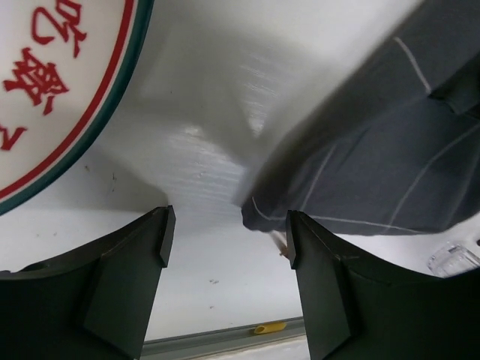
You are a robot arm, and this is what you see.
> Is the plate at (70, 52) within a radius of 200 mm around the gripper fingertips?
Yes
